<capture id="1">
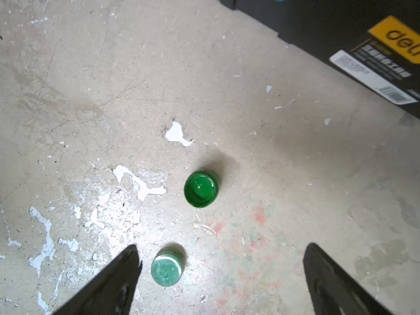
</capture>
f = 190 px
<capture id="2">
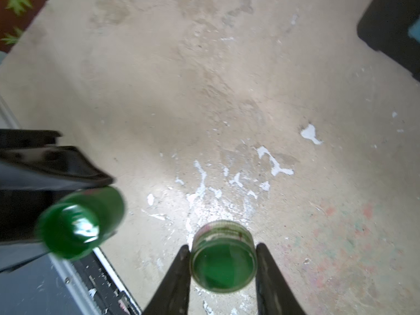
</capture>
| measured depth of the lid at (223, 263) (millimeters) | 84 |
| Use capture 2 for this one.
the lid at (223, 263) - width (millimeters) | 30 |
